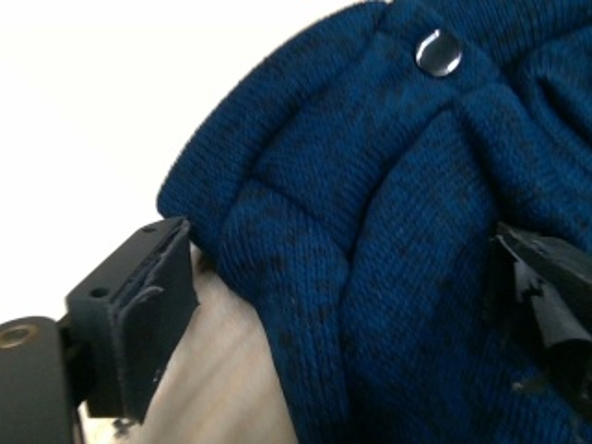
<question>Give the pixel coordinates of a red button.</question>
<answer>I can't tell, because I don't see any red button.</answer>
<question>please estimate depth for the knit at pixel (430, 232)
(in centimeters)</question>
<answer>8.8 cm from the camera.</answer>
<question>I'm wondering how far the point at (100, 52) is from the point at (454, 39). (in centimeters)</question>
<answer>That's roughly 10.8 cm.</answer>
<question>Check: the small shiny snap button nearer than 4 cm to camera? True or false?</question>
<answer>false</answer>
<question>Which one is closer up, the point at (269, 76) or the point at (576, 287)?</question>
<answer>Should be the point at (576, 287).</answer>
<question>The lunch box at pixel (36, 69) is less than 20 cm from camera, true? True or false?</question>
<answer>The camera can't see the lunch box from here.</answer>
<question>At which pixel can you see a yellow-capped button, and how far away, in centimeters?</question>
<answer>This image doesn't seem to have a yellow-capped button in it.</answer>
